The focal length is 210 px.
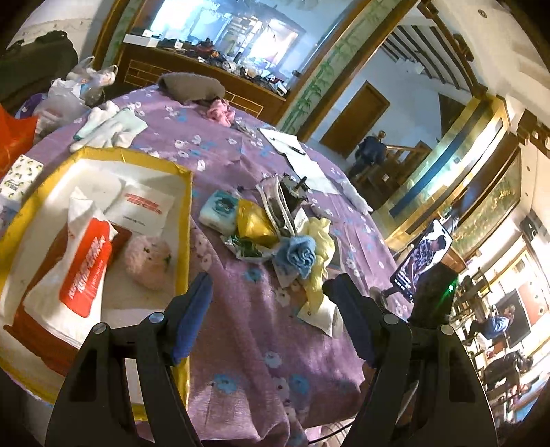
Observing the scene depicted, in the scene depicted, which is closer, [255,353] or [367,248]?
[255,353]

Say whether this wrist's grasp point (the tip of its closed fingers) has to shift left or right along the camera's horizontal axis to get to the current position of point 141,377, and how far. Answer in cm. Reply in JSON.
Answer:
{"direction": "left", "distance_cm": 4.0}

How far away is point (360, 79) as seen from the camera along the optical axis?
11.484 feet

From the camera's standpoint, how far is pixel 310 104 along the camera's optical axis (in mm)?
1295

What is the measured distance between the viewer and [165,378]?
0.045 m

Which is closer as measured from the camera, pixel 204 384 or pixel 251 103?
pixel 204 384

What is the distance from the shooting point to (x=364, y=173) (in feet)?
10.350

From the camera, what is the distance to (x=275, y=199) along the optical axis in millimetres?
274

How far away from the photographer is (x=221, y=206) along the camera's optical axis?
29.0 cm

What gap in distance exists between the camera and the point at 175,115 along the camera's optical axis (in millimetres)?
435

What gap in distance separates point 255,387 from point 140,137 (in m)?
0.408

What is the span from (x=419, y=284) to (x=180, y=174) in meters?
0.349

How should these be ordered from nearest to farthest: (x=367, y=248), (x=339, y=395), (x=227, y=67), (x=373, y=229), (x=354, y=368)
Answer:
1. (x=339, y=395)
2. (x=354, y=368)
3. (x=367, y=248)
4. (x=373, y=229)
5. (x=227, y=67)

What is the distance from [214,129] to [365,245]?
0.485 metres

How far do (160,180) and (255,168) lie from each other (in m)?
0.228

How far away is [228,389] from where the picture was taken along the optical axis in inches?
5.41

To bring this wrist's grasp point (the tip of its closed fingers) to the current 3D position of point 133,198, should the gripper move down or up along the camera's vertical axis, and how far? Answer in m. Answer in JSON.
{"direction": "up", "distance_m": 0.067}

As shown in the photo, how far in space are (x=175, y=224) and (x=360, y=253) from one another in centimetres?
39.4

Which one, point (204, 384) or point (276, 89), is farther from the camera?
point (276, 89)

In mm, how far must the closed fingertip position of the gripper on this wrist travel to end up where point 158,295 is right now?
115

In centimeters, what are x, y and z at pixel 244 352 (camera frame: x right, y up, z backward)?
(-2.6, -12.2, -17.6)

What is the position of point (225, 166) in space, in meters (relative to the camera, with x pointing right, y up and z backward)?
(-0.090, 0.113, -0.391)

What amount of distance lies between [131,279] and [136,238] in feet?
0.126

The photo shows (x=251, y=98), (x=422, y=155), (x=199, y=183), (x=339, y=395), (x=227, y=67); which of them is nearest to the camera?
(x=339, y=395)

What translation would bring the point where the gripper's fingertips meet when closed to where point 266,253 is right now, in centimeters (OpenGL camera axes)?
(-0.7, -0.2, -13.7)

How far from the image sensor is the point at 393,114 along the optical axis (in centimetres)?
380.7

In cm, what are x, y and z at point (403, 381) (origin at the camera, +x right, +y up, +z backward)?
(4.0, -4.7, -4.2)
